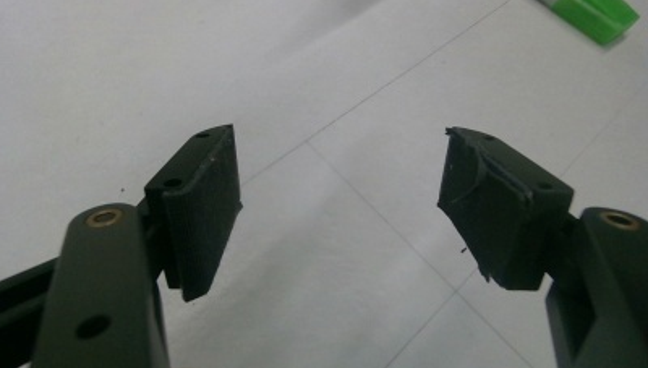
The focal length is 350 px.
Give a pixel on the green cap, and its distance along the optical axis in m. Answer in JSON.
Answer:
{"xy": [593, 10], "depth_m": 0.207}

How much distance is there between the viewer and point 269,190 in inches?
6.07

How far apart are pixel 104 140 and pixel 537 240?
174 millimetres

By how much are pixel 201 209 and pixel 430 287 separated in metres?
0.097

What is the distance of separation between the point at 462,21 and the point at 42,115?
232 mm

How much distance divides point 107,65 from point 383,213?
0.162 meters

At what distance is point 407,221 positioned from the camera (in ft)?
0.491

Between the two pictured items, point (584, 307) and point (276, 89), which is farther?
point (276, 89)

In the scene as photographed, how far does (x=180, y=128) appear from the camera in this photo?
0.546ft

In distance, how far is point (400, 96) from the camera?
18.2 cm

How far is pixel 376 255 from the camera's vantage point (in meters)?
0.143

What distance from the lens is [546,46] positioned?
0.677 ft

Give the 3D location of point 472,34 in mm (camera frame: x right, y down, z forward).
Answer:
(87, -88, 207)

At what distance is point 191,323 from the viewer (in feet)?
0.416

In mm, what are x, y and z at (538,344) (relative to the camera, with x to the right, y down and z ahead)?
(79, 59, 130)

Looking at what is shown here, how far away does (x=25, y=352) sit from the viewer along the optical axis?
0.061m

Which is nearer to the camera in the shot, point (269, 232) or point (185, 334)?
point (185, 334)

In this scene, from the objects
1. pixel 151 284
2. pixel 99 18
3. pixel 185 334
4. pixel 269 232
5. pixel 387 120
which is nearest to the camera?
pixel 151 284
